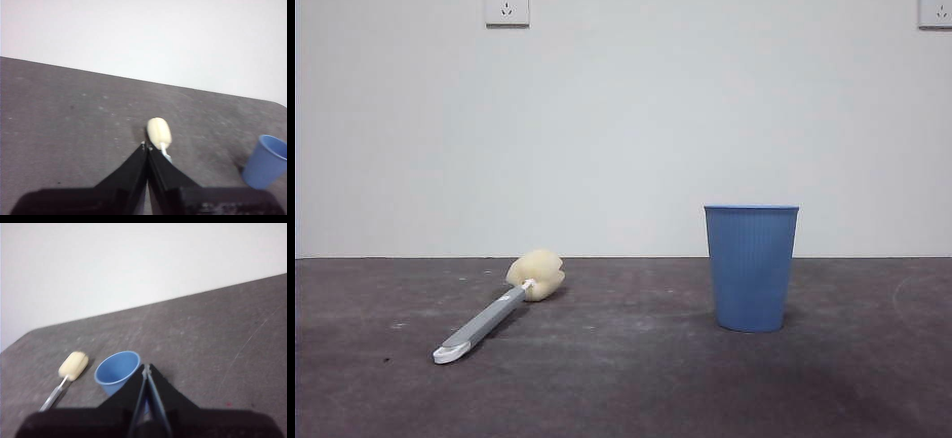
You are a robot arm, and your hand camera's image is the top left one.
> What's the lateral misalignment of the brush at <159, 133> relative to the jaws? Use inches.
right by 1.2 inches
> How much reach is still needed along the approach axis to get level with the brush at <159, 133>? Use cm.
around 31.4 centimetres
